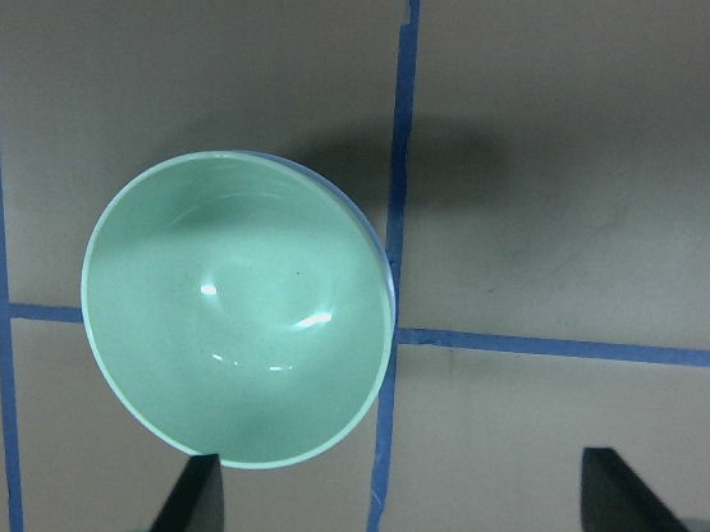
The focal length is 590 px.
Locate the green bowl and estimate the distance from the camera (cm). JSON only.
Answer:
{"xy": [236, 357], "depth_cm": 34.4}

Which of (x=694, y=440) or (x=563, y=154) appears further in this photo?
(x=694, y=440)

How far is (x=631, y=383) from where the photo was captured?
1.168ft

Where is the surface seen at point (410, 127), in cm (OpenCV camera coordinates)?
(3.1, -7.8, 33.1)

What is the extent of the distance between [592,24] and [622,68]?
28 mm

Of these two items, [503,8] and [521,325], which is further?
[521,325]

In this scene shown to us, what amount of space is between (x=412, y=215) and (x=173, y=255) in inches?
5.34

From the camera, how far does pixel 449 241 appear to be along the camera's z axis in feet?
1.13

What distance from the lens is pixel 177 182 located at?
280 mm

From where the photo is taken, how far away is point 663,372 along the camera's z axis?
1.161 feet

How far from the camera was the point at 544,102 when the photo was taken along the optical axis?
1.067ft

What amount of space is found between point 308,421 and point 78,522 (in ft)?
0.67

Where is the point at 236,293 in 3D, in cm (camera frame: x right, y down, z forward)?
(-6.9, 1.6, 34.6)

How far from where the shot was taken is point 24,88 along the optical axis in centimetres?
33.8

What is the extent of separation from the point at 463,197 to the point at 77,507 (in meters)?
0.32

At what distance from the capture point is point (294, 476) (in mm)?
379

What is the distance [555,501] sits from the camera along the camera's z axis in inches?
14.72

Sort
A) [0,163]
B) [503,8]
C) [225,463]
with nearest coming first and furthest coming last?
[225,463]
[503,8]
[0,163]
